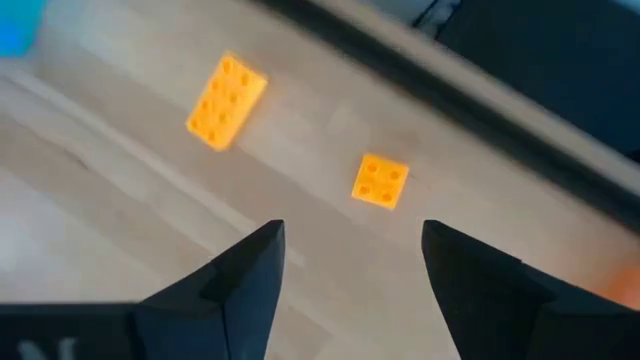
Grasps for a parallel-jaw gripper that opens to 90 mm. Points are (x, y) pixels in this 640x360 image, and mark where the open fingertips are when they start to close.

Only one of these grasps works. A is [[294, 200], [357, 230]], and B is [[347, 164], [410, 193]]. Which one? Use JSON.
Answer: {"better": "B", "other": "misses"}

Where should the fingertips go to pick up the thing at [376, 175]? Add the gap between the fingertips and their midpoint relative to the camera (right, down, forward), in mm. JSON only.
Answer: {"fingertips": [[344, 168], [413, 191]], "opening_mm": 55, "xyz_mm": [44, 0, 251]}

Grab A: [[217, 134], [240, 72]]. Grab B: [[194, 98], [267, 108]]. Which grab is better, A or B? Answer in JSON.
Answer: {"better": "B", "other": "too_narrow"}

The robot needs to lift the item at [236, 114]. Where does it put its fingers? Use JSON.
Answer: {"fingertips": [[202, 85], [257, 123]]}

